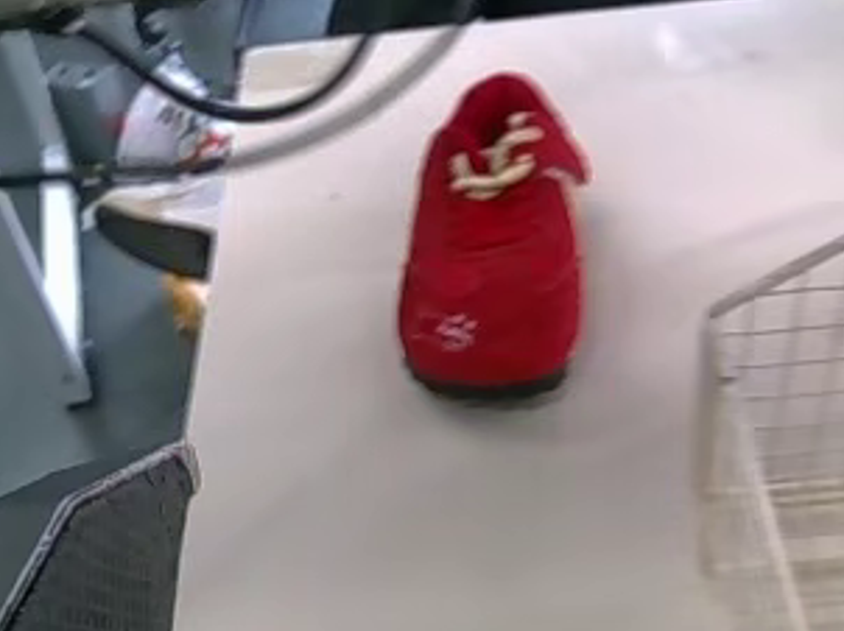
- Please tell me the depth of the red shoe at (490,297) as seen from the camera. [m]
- Roughly 0.407 metres
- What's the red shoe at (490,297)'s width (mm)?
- Roughly 65 millimetres
